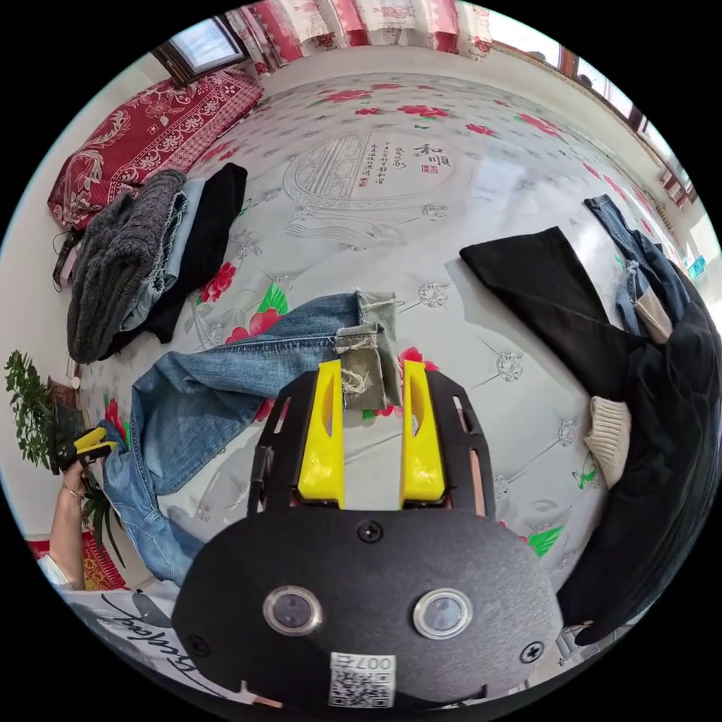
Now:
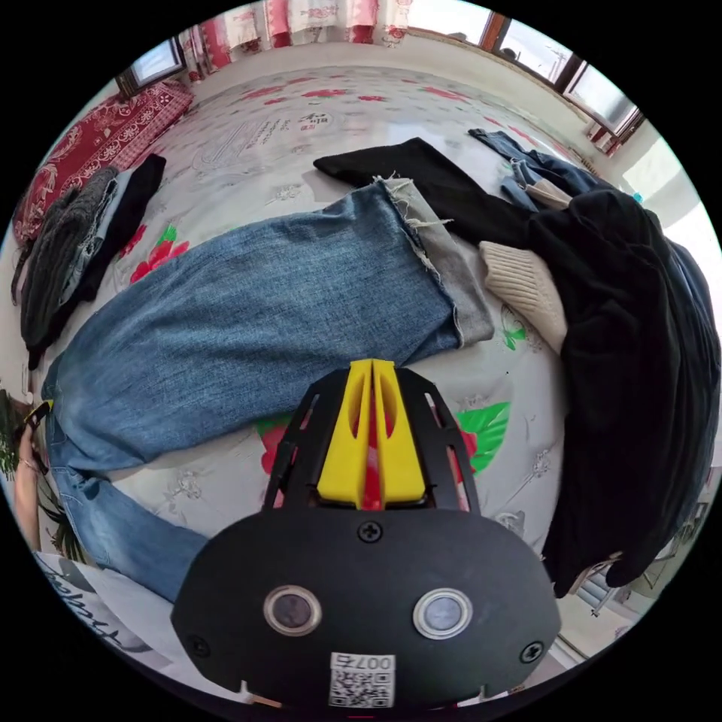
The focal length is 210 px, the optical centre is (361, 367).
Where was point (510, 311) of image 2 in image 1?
[591, 458]
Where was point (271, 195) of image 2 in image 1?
[414, 293]
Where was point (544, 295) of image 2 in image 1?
[618, 450]
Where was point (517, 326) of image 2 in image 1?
[591, 469]
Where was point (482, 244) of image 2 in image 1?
[595, 399]
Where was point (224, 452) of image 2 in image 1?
hidden
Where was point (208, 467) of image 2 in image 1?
hidden
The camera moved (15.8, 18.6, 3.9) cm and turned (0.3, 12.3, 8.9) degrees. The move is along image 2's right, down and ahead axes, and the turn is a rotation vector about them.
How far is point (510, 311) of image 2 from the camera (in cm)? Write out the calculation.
Same point in image 1: (591, 458)
Lens distortion: too large to triangulate
Depth ≈ 26.4 cm
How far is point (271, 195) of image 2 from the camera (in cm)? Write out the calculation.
Same point in image 1: (414, 293)
Lens distortion: too large to triangulate
Depth ≈ 28.5 cm
